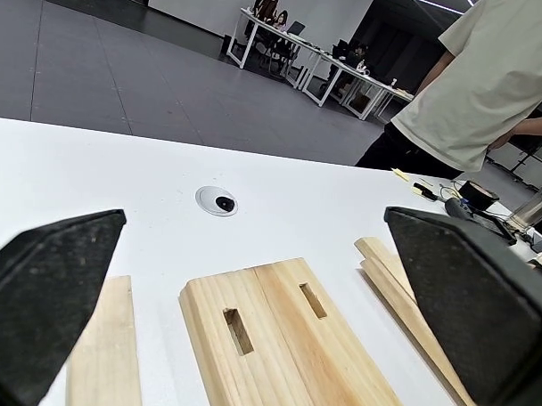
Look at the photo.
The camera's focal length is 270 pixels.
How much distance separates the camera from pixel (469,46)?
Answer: 953 mm
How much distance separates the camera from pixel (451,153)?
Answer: 1025 mm
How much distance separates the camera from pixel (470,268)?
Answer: 59 mm
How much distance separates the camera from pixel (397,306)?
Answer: 334 mm
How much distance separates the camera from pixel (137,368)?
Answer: 166 mm
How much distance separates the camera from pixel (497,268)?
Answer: 53 mm
